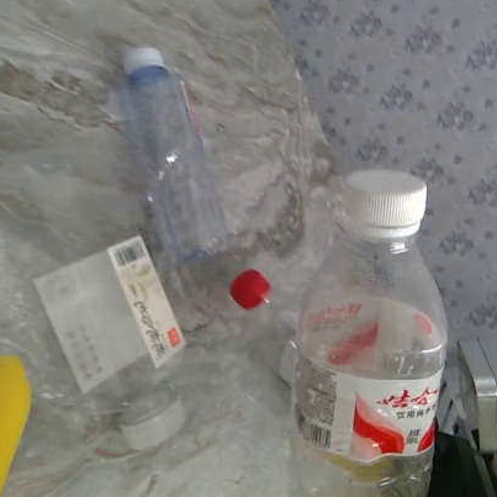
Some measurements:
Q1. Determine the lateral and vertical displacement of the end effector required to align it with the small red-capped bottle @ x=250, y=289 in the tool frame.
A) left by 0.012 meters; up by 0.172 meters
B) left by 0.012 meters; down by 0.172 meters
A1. B) left by 0.012 meters; down by 0.172 meters

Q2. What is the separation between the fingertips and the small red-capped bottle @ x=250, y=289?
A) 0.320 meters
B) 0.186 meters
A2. A) 0.320 meters

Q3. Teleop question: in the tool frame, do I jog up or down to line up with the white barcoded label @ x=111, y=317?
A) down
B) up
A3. A) down

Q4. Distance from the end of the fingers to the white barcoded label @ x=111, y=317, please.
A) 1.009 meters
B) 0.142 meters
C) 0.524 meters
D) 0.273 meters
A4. D) 0.273 meters

